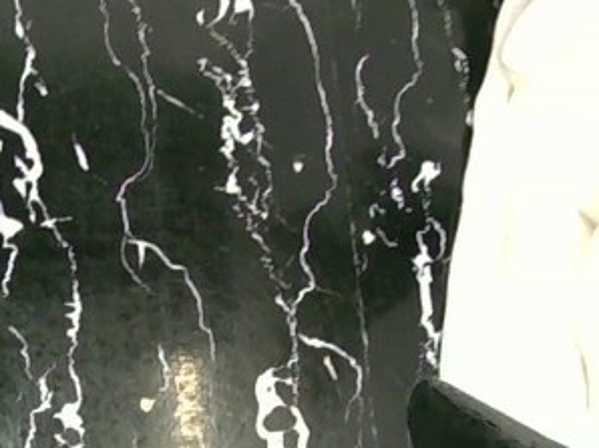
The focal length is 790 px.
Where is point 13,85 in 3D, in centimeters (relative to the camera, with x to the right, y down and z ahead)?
(-10.2, -5.0, 27.4)

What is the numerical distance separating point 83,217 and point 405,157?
0.569 feet

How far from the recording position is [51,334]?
26.6cm

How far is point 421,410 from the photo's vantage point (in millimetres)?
142

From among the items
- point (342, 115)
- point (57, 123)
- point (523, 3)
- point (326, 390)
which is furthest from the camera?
point (523, 3)

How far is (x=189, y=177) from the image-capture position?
1.031 ft

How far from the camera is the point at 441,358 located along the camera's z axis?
1.263 ft

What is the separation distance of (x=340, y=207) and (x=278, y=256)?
4.3 cm

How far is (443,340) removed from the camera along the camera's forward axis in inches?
15.29

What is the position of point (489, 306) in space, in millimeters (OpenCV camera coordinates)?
(95, 43, 410)

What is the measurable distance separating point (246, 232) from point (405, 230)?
3.65 inches

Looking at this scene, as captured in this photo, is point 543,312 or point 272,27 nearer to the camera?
point 272,27

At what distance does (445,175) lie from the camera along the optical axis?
1.347 ft

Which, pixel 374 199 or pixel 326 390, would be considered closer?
pixel 326 390

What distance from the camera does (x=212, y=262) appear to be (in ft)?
1.03

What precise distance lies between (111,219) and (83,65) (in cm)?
5.9

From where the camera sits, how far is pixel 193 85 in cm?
32.3

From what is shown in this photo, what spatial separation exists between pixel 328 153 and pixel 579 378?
202 mm

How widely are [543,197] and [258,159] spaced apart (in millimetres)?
182

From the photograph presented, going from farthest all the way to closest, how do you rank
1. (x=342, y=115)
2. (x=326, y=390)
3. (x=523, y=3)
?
(x=523, y=3) > (x=342, y=115) > (x=326, y=390)

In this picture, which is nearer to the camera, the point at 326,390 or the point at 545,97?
the point at 326,390

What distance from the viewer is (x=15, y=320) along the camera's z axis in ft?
0.85

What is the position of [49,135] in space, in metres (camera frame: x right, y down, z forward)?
(-0.091, -0.032, 0.279)
